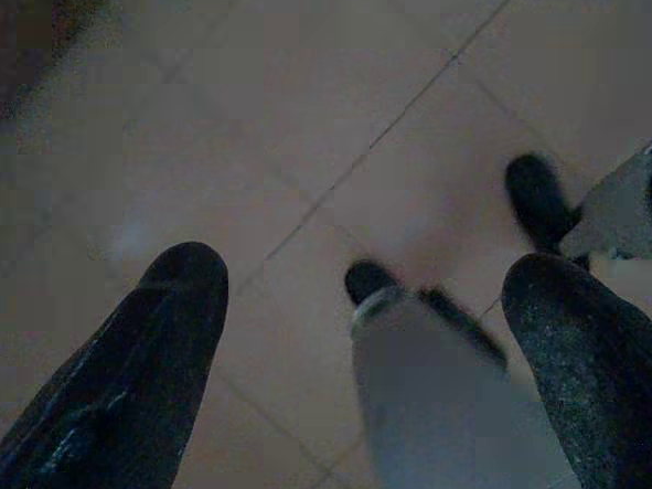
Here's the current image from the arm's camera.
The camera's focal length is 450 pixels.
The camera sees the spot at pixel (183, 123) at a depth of 26.6 in.
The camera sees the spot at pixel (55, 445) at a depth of 2.1 in.
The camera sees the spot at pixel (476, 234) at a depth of 26.0 in.
